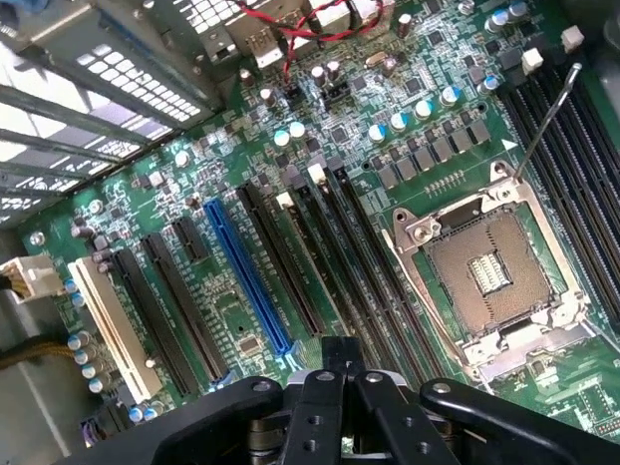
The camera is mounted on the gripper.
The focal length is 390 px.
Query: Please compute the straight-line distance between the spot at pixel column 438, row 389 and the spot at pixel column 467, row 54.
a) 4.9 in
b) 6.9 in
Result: b
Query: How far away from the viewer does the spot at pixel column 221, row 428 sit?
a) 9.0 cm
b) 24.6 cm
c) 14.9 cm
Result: a
